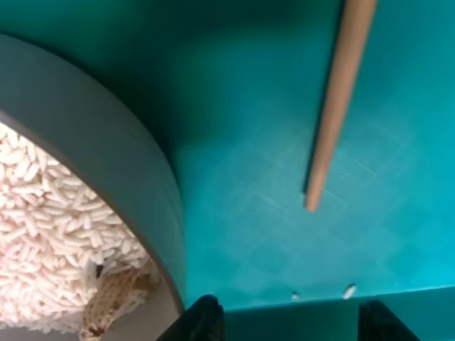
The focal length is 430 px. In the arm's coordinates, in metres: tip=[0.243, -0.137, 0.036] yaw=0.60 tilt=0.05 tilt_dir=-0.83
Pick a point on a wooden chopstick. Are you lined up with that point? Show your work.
Wooden chopstick: at (363, 4)
Where the gripper would land: (289, 206)
Error right in the picture ≈ 0.016 m
Error up in the picture ≈ 0.059 m
Picture right, in the arm's axes = (cos(yaw), sin(yaw)) = (cos(0.60), sin(0.60)) = (0.825, 0.565)
Picture up, in the arm's axes = (-sin(yaw), cos(yaw)) = (-0.565, 0.825)
Move = error right * picture right + error up * picture up = 0.016 * (0.825, 0.565) + 0.059 * (-0.565, 0.825) = (-0.020, 0.058) m
Goal = tip + move = (0.243, -0.137) + (-0.020, 0.058) = (0.223, -0.079) m
Length of the move = sqrt((-0.020)^2 + 0.058^2) = 0.061 m
Lined up (within 0.02 m)? 0.061 >= 0.02, so no
